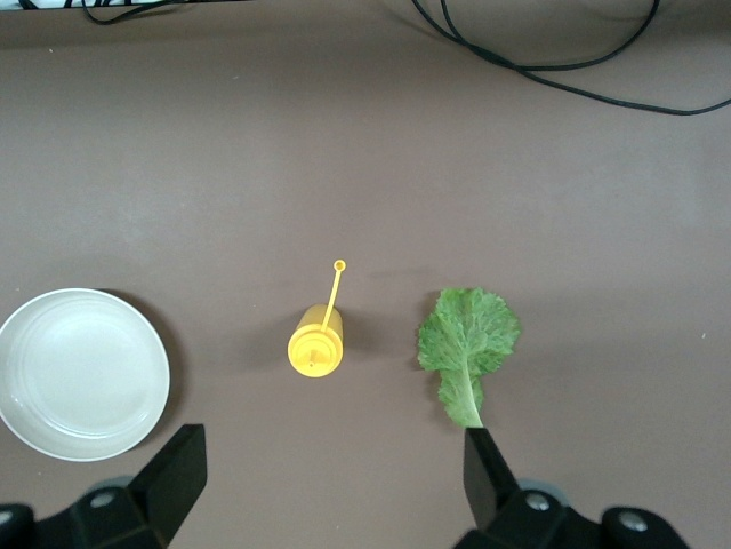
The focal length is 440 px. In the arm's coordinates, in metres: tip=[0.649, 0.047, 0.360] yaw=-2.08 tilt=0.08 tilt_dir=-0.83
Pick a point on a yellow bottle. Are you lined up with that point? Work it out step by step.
Yellow bottle: at (316, 344)
Going straight down, the gripper lands at: (348, 315)
Gap right in the image ≈ -0.025 m
Gap up in the image ≈ -0.005 m
Image right, in the arm's axes = (cos(yaw), sin(yaw)) = (cos(-2.08), sin(-2.08)) = (-0.487, -0.873)
Image up, in the arm's axes = (-sin(yaw), cos(yaw)) = (0.873, -0.487)
Move = gap right * image right + gap up * image up = -0.025 * (-0.487, -0.873) + (-0.005) * (0.873, -0.487) = (0.008, 0.024) m
Goal = tip + move = (0.649, 0.047) + (0.008, 0.024) = (0.657, 0.071) m
Length of the move = sqrt(0.008^2 + 0.024^2) = 0.025 m
Lined up (within 0.02 m)? 0.025 >= 0.02, so no
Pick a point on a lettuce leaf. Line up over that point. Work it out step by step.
Lettuce leaf: at (467, 344)
Going straight down, the gripper lands at: (348, 315)
Gap right in the image ≈ 0.138 m
Gap up in the image ≈ -0.033 m
Image right, in the arm's axes = (cos(yaw), sin(yaw)) = (cos(-2.08), sin(-2.08)) = (-0.487, -0.873)
Image up, in the arm's axes = (-sin(yaw), cos(yaw)) = (0.873, -0.487)
Move = gap right * image right + gap up * image up = 0.138 * (-0.487, -0.873) + (-0.033) * (0.873, -0.487) = (-0.096, -0.104) m
Goal = tip + move = (0.649, 0.047) + (-0.096, -0.104) = (0.553, -0.057) m
Length of the move = sqrt((-0.096)^2 + (-0.104)^2) = 0.142 m
Already lined up (within 0.02 m)? 0.142 >= 0.02, so no
